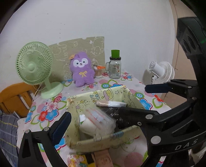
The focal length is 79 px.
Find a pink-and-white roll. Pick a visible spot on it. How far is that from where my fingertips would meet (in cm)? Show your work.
Where the fingertips would meet: pixel (103, 110), depth ≈ 13.1 cm
Pink-and-white roll: pixel (110, 103), depth ≈ 24.5 cm
Ahead = object depth - fingertip depth = 24.5 - 13.1 = 11.4 cm
Right of the fingertips ≈ 2.2 cm
Down from the fingertips ≈ 0.8 cm
Straight-line distance = √(ahead² + right² + down²) = √(11.4² + 2.2² + 0.8²) = 11.6 cm
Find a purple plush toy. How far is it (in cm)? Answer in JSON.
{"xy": [81, 69], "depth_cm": 43.5}
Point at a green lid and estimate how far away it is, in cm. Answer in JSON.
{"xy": [115, 54], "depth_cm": 43.5}
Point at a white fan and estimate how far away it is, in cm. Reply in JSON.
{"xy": [160, 72], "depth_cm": 58.4}
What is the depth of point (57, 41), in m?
0.382
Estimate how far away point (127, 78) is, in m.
0.523
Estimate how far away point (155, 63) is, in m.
0.566
